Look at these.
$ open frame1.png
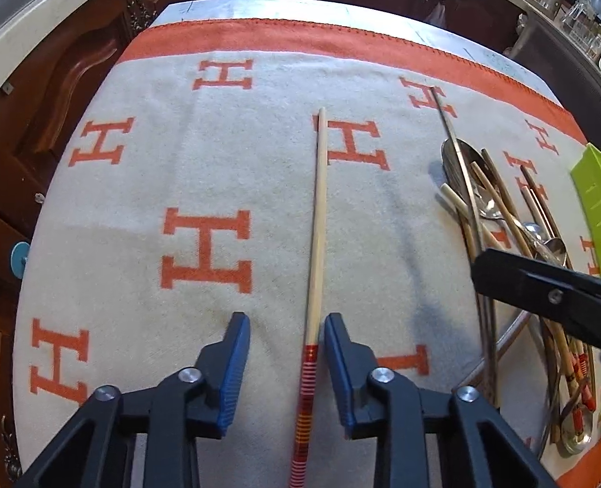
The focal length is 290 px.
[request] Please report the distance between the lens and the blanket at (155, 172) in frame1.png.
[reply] About 153 millimeters from the camera.
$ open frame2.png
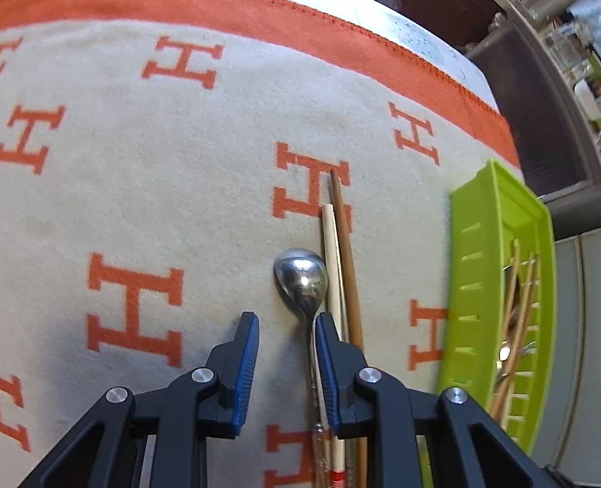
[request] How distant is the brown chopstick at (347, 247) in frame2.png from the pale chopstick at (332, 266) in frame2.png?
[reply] Around 14 millimeters, point to point.
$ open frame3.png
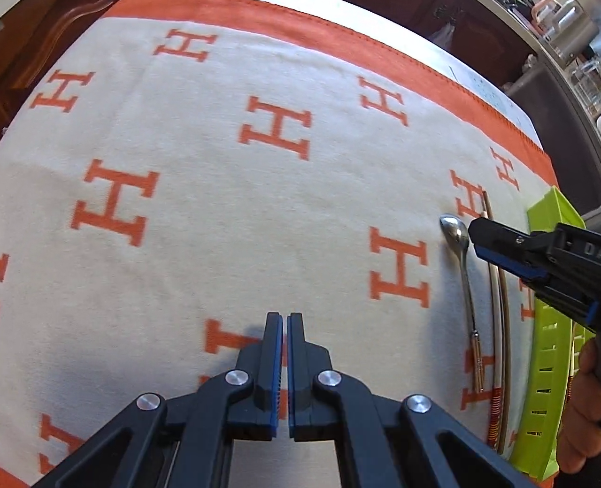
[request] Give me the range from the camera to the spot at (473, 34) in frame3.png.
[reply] The camera is 630 millimeters from the spot at (473, 34) in frame3.png.
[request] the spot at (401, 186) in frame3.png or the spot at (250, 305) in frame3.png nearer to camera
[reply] The spot at (250, 305) in frame3.png, I think.
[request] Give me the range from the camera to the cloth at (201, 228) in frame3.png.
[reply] Roughly 144 millimeters from the viewpoint.
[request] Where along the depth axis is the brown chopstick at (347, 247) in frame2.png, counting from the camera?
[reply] About 154 millimeters.
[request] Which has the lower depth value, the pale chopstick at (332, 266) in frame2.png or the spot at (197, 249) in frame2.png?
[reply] The spot at (197, 249) in frame2.png is nearer.
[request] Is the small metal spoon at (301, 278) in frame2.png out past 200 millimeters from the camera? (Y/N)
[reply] N
